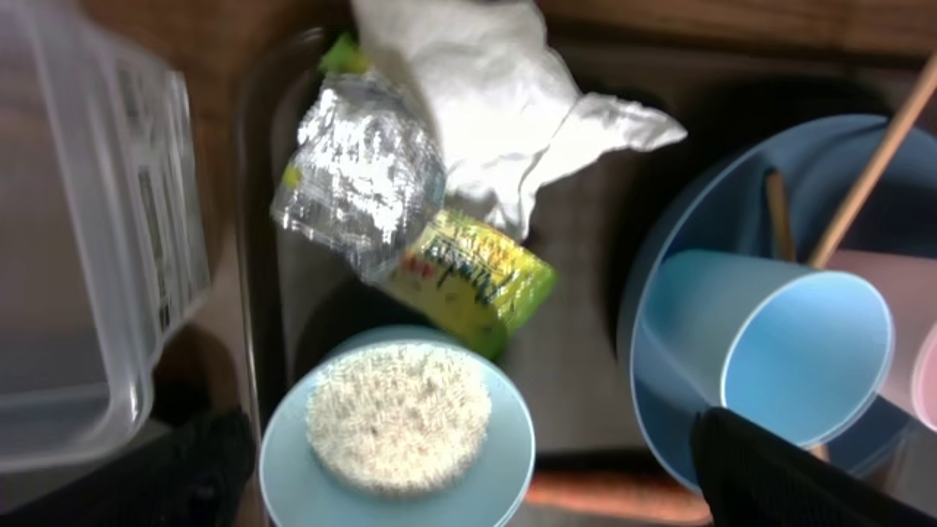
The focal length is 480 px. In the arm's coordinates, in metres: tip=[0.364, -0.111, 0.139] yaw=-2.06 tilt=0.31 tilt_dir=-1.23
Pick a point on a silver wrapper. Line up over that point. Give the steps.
Silver wrapper: at (359, 202)
Going straight down, the gripper lands at: (411, 272)
Gap right in the picture: about -0.022 m
Gap up in the picture: about 0.033 m
Picture right, in the arm's axes = (cos(yaw), sin(yaw)) = (cos(-2.06), sin(-2.06)) = (-0.470, -0.883)
Picture up, in the arm's axes = (-sin(yaw), cos(yaw)) = (0.883, -0.470)
Move = gap right * picture right + gap up * picture up = -0.022 * (-0.470, -0.883) + 0.033 * (0.883, -0.470) = (0.039, 0.004) m
Goal = tip + move = (0.364, -0.111) + (0.039, 0.004) = (0.403, -0.107) m
Distance to move = sqrt(0.039^2 + 0.004^2) = 0.039 m
Already lined up (within 0.02 m)? 0.039 >= 0.02, so no
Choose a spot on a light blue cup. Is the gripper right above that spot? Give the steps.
Light blue cup: at (308, 498)
Going straight down, the gripper lands at: (411, 272)
Gap right in the picture: about -0.052 m
Gap up in the picture: about -0.107 m
Picture right, in the arm's axes = (cos(yaw), sin(yaw)) = (cos(-2.06), sin(-2.06)) = (-0.470, -0.883)
Picture up, in the arm's axes = (-sin(yaw), cos(yaw)) = (0.883, -0.470)
Move = gap right * picture right + gap up * picture up = -0.052 * (-0.470, -0.883) + (-0.107) * (0.883, -0.470) = (-0.070, 0.096) m
Goal = tip + move = (0.364, -0.111) + (-0.070, 0.096) = (0.294, -0.015) m
Distance to move = sqrt((-0.070)^2 + 0.096^2) = 0.119 m
Lined up (within 0.02 m)? 0.119 >= 0.02, so no
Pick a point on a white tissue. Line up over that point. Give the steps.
White tissue: at (521, 131)
Going straight down, the gripper lands at: (411, 272)
Gap right in the picture: about 0.049 m
Gap up in the picture: about 0.063 m
Picture right, in the arm's axes = (cos(yaw), sin(yaw)) = (cos(-2.06), sin(-2.06)) = (-0.470, -0.883)
Picture up, in the arm's axes = (-sin(yaw), cos(yaw)) = (0.883, -0.470)
Move = gap right * picture right + gap up * picture up = 0.049 * (-0.470, -0.883) + 0.063 * (0.883, -0.470) = (0.033, -0.073) m
Goal = tip + move = (0.364, -0.111) + (0.033, -0.073) = (0.397, -0.184) m
Distance to move = sqrt(0.033^2 + (-0.073)^2) = 0.080 m
Already lined up (within 0.02 m)? 0.080 >= 0.02, so no
